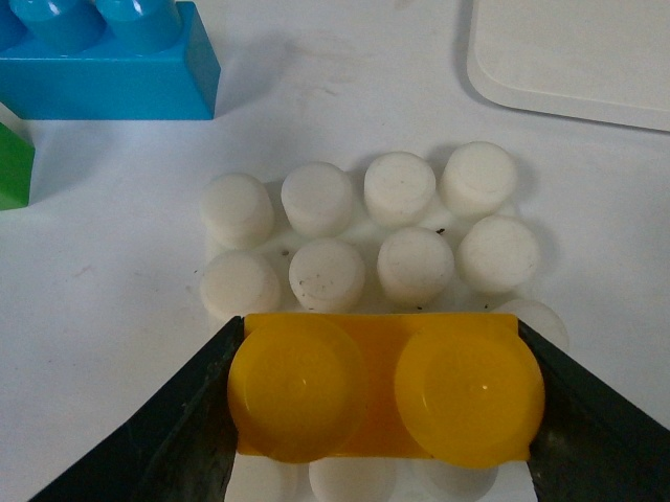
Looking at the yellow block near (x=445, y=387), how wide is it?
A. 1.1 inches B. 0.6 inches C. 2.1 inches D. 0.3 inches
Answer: A. 1.1 inches
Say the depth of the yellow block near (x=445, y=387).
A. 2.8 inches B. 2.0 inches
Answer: A. 2.8 inches
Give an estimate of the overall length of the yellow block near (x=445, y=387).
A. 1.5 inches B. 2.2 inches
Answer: B. 2.2 inches
